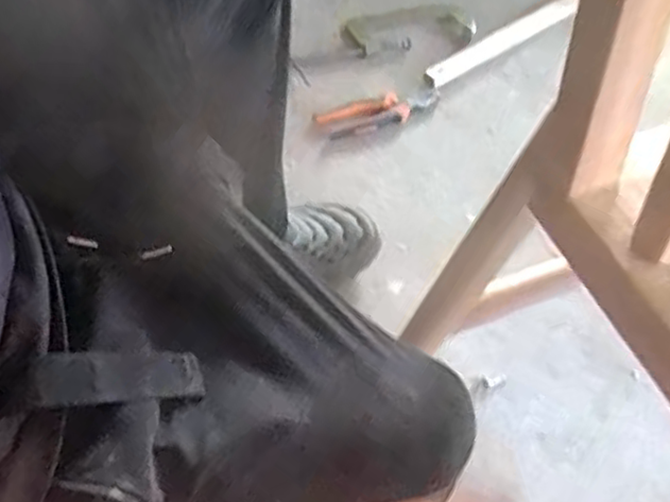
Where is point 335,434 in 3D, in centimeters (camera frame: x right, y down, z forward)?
(0.0, 12.2, 49.2)

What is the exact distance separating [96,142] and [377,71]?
2.098 ft

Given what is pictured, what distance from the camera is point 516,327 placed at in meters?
0.83

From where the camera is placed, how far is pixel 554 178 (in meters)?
0.52

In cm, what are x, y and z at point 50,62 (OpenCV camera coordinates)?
(-18.9, -12.5, 48.2)

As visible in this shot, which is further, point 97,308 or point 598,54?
point 97,308

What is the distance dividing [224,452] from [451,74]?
0.74 meters

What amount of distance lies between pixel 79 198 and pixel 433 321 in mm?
378

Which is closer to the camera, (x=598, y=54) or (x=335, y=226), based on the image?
(x=598, y=54)

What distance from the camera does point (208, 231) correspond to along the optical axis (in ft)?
1.66

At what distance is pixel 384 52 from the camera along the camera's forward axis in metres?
1.09

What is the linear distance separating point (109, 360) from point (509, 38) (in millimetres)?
796

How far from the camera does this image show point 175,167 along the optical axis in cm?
50.3

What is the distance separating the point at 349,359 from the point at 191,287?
123 mm

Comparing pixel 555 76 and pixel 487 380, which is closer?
pixel 487 380

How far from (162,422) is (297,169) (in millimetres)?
601

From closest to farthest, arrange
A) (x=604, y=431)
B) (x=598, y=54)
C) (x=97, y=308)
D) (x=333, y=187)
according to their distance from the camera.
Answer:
(x=598, y=54)
(x=97, y=308)
(x=604, y=431)
(x=333, y=187)

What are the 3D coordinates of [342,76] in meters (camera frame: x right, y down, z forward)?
(0.011, -0.251, 1.060)

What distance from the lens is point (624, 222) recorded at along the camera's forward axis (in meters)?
0.50

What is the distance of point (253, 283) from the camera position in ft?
1.68

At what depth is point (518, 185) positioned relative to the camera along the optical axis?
56.2 centimetres

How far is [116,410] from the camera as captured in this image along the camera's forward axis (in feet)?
1.40

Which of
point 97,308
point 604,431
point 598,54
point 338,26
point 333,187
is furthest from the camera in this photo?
point 338,26
